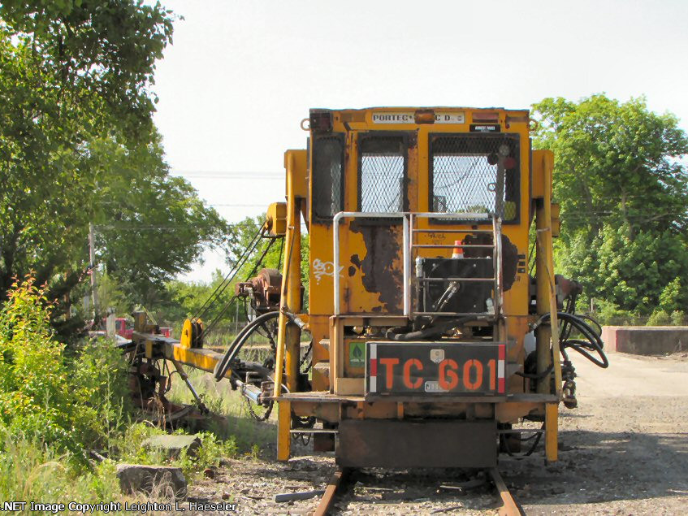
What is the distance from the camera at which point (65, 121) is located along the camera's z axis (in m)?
14.3

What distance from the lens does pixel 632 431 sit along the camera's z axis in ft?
41.3

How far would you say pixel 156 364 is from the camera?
42.9 feet

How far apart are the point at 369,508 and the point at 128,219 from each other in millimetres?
44312

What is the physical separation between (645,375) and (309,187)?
17.2 meters

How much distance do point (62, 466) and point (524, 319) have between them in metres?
4.53

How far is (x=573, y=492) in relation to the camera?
8.20 meters

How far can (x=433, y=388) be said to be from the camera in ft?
25.3

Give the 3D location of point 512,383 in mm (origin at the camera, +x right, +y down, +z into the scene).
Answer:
(1663, 1238, 8875)

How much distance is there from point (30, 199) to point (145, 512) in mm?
7855

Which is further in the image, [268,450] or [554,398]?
[268,450]

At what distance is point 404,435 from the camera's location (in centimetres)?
805

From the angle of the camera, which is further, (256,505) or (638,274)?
(638,274)

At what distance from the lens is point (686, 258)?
54471 mm

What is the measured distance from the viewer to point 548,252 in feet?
29.5

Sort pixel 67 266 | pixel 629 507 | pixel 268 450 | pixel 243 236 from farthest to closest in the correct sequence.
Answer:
pixel 243 236, pixel 67 266, pixel 268 450, pixel 629 507

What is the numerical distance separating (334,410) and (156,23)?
7.77 m

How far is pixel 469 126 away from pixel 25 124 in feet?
24.7

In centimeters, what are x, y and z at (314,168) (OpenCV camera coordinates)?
(-29, -88, 876)

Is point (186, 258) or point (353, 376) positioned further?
point (186, 258)

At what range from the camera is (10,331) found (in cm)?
969

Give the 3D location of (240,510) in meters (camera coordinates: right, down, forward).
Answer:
(-0.87, 2.12, 7.46)

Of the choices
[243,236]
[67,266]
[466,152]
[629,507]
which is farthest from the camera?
[243,236]
